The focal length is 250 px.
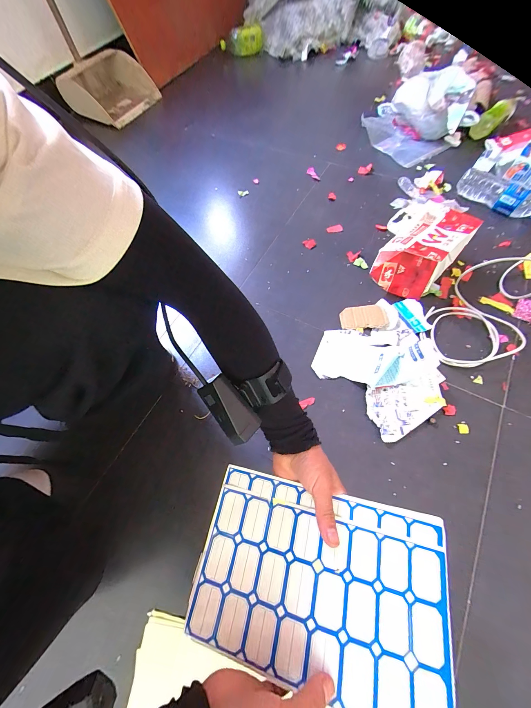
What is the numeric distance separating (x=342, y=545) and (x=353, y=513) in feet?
0.105

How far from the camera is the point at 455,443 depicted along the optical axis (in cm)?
45.2

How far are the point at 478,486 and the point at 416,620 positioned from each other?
0.962ft

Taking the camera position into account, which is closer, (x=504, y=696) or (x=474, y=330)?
(x=504, y=696)

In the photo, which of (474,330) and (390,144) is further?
(390,144)

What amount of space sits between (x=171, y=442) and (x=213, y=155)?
105.4 cm

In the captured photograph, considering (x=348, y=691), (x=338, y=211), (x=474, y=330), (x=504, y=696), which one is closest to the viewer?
(x=348, y=691)

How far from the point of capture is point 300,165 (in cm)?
86.6

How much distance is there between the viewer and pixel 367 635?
222 millimetres

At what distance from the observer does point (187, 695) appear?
190 mm

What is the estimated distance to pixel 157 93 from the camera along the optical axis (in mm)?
1054

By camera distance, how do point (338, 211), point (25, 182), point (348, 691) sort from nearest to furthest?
point (25, 182) → point (348, 691) → point (338, 211)

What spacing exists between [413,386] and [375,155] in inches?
30.82

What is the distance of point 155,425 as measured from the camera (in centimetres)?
49.8

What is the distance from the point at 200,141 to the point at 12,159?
1.176 m

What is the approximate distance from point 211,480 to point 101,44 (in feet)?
5.247

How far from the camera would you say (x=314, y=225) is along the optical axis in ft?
2.453

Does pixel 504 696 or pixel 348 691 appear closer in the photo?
pixel 348 691

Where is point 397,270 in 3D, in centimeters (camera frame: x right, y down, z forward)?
(28.6, -18.0, 55.0)

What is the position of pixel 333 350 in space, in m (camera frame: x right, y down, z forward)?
(0.145, -0.007, 0.539)

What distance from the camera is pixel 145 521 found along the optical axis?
433 mm

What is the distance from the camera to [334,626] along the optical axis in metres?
0.226

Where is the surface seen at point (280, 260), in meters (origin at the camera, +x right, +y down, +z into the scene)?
(0.041, -0.250, 0.680)
